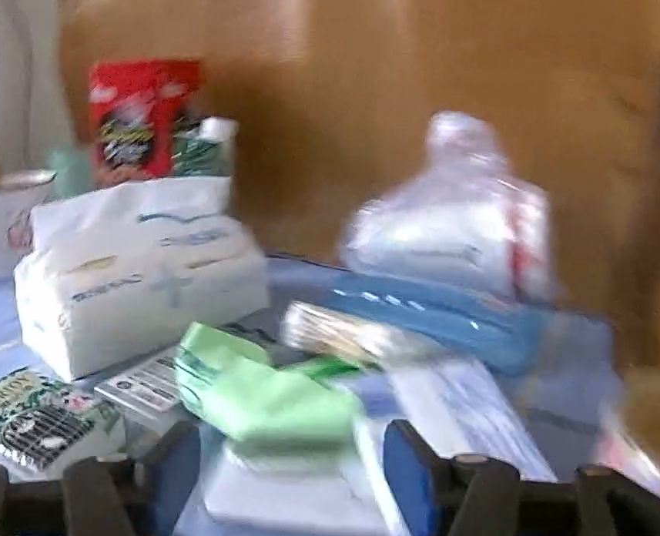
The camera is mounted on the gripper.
What's the camera depth reading for the white tissue pack at pixel x=142, y=273 (metres)? Leave out the unit.
0.335

Has the blue case at pixel x=427, y=312 got more than 0.5 meters of space between it and the camera? (Y/N)
N

Which one is closer up, pixel x=505, y=77 or the green soft pack at pixel x=266, y=389?
green soft pack at pixel x=266, y=389

